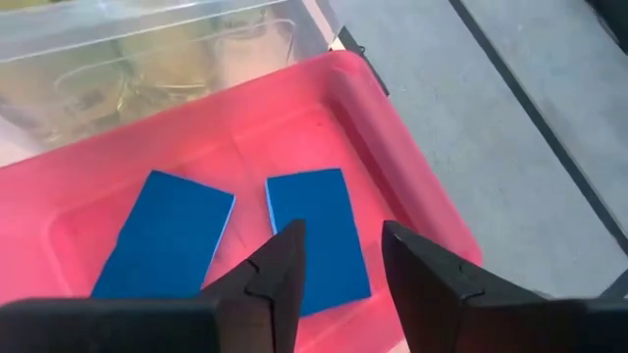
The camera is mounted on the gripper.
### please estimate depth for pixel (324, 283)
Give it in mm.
247 mm.

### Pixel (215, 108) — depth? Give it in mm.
240 mm.

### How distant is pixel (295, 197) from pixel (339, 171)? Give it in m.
0.045 m.

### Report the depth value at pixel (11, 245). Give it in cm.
19.9 cm.

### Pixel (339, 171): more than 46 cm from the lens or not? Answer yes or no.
No.

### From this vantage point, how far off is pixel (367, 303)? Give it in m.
0.261 m.

